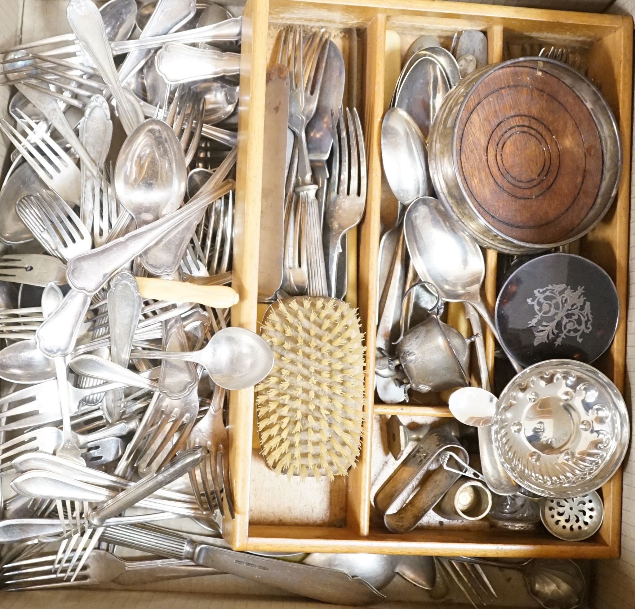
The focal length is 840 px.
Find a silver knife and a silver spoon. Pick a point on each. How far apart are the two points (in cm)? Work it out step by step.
Silver knife: pixel (252, 566), depth ≈ 56.7 cm
Silver spoon: pixel (405, 191), depth ≈ 56.4 cm
Difference across the image ≈ 27.2 cm
Depth difference = 56.7 − 56.4 = 0.3 cm
Straight-line distance = √(difference across the image² + depth difference²) = √(27.2² + 0.3²) = 27.2 cm
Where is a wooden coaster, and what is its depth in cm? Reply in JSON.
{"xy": [528, 153], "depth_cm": 54.6}
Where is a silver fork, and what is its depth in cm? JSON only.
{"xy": [298, 126], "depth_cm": 55.8}
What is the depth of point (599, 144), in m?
0.553
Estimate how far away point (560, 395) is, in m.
0.547
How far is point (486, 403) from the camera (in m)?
0.546
